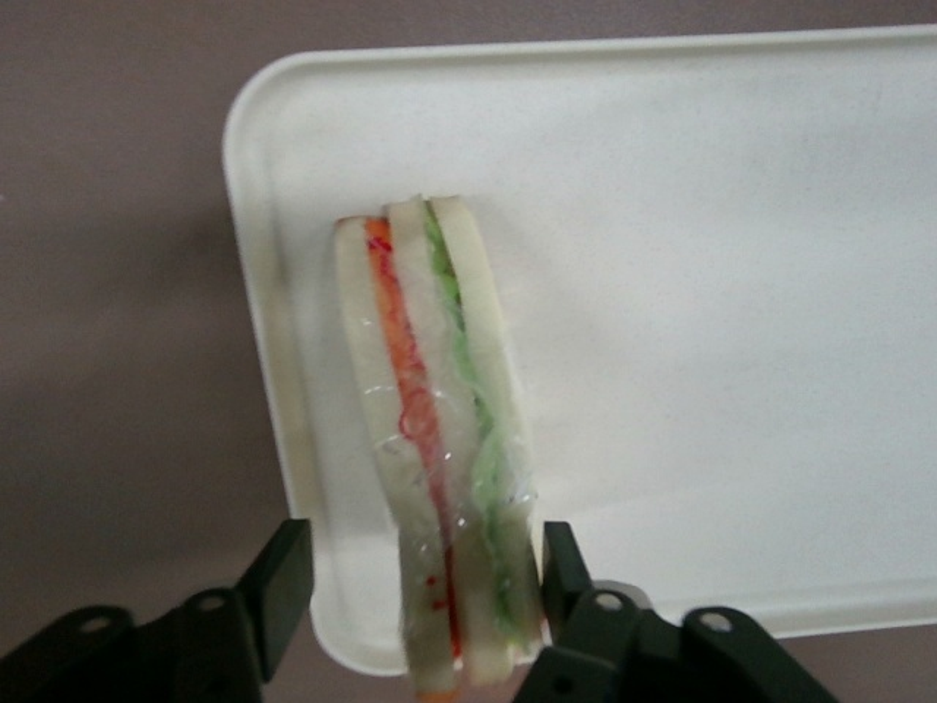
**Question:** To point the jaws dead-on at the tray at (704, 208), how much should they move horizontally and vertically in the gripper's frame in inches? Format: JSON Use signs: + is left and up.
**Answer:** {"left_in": -4.0, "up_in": 3.9}

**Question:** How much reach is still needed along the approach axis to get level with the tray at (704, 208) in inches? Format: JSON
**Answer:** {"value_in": 2.7}

